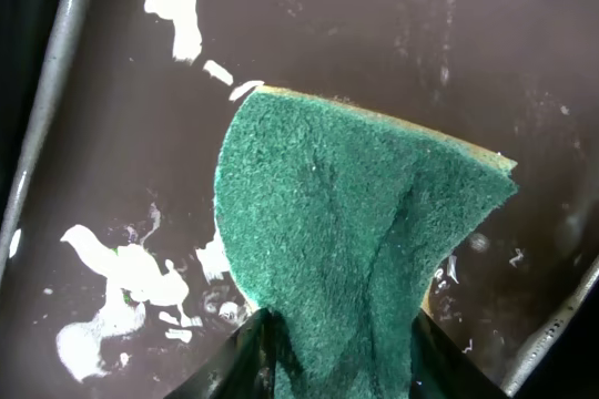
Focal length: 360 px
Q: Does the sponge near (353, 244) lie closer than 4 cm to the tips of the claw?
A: Yes.
